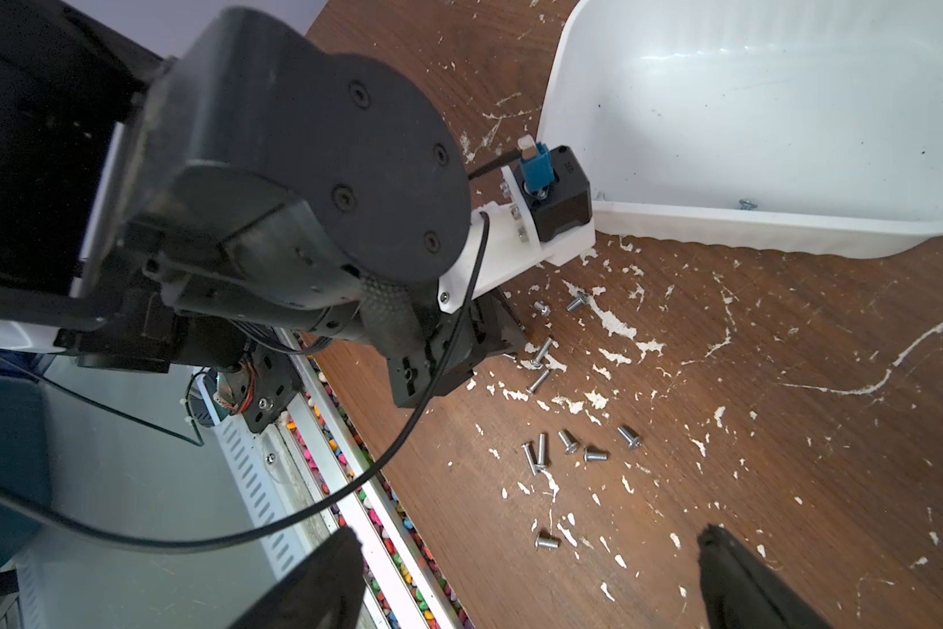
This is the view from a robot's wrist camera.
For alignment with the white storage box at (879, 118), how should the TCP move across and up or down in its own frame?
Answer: It's 22.0 centimeters to the right and 9.3 centimeters up.
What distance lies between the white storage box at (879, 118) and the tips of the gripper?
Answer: Something like 31.9 centimeters.
